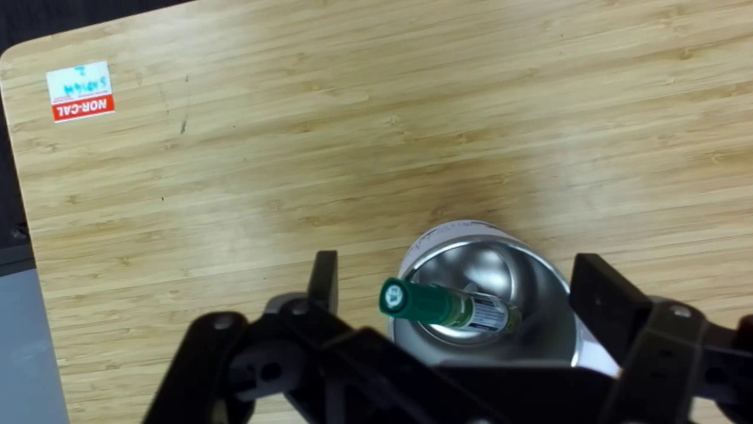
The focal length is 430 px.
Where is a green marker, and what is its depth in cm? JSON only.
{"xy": [445, 307], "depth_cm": 19.5}
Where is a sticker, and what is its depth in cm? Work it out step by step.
Location: (79, 86)
Opposite edges: (76, 66), (85, 117)
Size in the image = sqrt((85 - 76)^2 + (117 - 66)^2) = 52 px
Real size: about 3.6 cm
Distance = focal length * real size / size in the image = 430 * 3.6 / 52 = 29.8 cm
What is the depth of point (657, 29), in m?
0.26
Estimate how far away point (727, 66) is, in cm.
25.3
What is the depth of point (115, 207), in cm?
31.1
